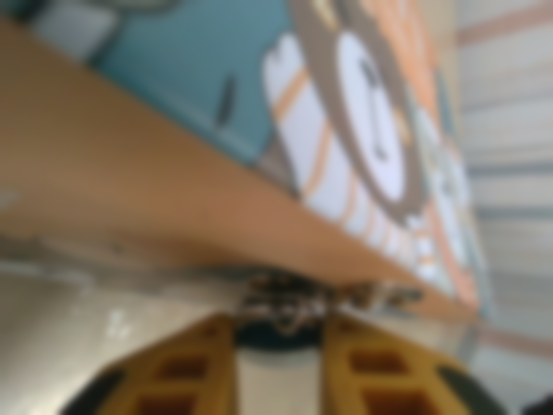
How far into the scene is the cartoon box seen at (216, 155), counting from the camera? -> approx. 0.036 m
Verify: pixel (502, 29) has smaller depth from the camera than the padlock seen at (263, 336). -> no
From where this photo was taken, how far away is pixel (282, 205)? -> approx. 0.044 m
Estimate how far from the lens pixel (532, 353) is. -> approx. 0.565 m
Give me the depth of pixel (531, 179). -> approx. 0.528 m
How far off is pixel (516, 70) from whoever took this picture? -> approx. 0.519 m
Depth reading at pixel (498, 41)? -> approx. 0.528 m
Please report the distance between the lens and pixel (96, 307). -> approx. 0.110 m
